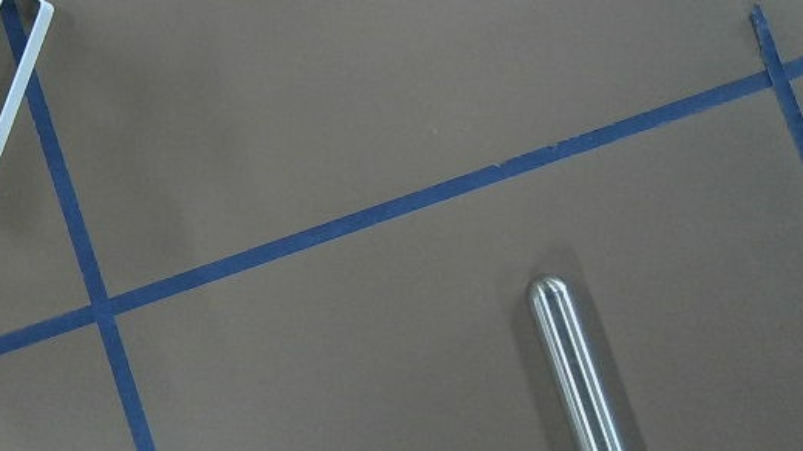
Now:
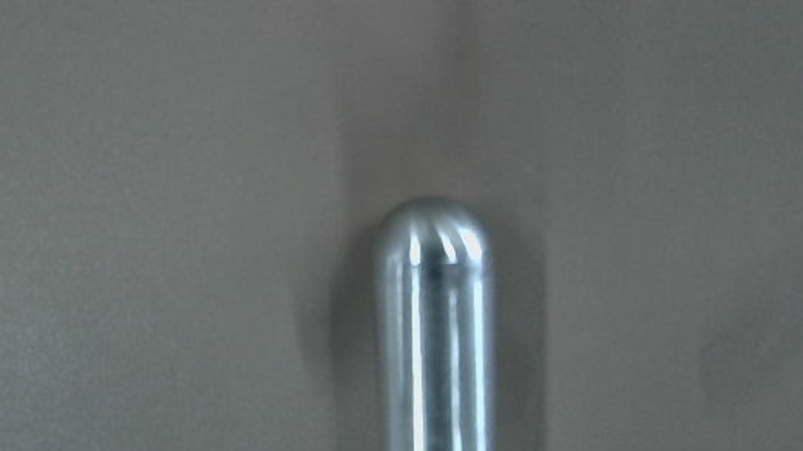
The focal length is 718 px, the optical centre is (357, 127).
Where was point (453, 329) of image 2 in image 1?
[564, 324]
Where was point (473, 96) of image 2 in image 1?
[541, 236]
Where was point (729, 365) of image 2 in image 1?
[677, 317]
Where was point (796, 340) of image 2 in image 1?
[697, 299]
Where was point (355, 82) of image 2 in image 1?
[498, 243]
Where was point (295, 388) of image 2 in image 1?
[509, 378]
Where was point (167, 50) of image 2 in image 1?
[427, 249]
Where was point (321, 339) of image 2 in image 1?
[514, 352]
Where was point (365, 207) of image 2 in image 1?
[515, 290]
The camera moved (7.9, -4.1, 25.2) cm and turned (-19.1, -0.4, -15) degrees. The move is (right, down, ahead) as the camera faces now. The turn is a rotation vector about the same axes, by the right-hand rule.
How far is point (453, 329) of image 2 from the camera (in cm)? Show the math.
Match in image 1: (564, 324)
Lens distortion: small
With the camera's turn undone = (564, 324) rotated by (19.1, 0.4, 15) degrees = (535, 128)
Shift in y = 128 - 329 = -201 px
Pixels from centre = 128 - 127 = 1 px
Depth = (focal length × move down - pixels from centre × move ahead) / shift = (718 × (-4.1) - 1 × 25.2) / (-201) = (-2943.8 - 25.2) / (-201) = -2969 / (-201) = 14.8 cm
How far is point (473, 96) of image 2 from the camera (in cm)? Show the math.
Match in image 1: (541, 236)
Lens distortion: small
With the camera's turn undone = (541, 236) rotated by (19.1, 0.4, 15) degrees = (542, 42)
Shift in x = 542 - 473 = 69 px
Pixels from centre = 542 - 357 = 185 px
Depth = (focal length × move right - pixels from centre × move ahead) / shift = (718 × 7.9 - 185 × 25.2) / 69 = (5672.2 - 4662) / 69 = 1010.2 / 69 = 14.6 cm
